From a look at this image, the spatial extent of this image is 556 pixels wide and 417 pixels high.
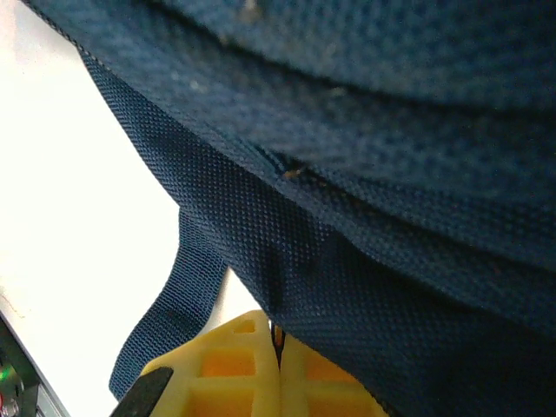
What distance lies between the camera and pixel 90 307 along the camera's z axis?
0.183 meters

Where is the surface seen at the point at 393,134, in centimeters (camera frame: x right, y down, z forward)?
(1.6, -1.0, 4.7)

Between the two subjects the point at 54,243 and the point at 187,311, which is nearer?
the point at 187,311

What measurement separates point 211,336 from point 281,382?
21 mm

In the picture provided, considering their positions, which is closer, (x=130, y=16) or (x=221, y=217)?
(x=130, y=16)

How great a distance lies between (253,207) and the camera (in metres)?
0.075

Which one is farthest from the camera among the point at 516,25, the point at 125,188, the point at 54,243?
the point at 54,243

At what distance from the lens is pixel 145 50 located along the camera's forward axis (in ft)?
0.181

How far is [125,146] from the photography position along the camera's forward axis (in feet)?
0.469

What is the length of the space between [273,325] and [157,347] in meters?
0.058

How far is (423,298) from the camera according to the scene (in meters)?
0.056

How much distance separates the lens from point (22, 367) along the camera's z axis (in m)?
0.253

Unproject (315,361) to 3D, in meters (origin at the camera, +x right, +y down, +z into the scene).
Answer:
(0.008, 0.032, 0.070)

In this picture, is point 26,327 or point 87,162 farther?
point 26,327

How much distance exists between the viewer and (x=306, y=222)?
73mm

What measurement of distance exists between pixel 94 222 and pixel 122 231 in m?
0.025

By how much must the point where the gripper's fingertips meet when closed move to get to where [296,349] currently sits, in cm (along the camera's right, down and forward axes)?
(0.3, -0.5, -2.4)

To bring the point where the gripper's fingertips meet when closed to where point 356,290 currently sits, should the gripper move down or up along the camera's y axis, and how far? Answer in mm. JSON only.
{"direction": "up", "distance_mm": 19}

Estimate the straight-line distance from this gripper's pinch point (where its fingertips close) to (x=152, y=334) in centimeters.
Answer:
5.3

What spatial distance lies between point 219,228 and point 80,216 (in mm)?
133

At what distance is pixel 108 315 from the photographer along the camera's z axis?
17.3 centimetres

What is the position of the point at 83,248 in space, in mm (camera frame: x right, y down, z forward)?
(-101, 21, 178)

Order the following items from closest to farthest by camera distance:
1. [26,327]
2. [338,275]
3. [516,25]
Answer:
[516,25] → [338,275] → [26,327]

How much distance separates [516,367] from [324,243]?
0.037m

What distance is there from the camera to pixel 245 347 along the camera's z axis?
7.1 cm

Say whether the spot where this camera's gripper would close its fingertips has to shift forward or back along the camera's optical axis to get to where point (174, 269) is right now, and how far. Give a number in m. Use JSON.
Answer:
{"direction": "forward", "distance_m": 0.033}
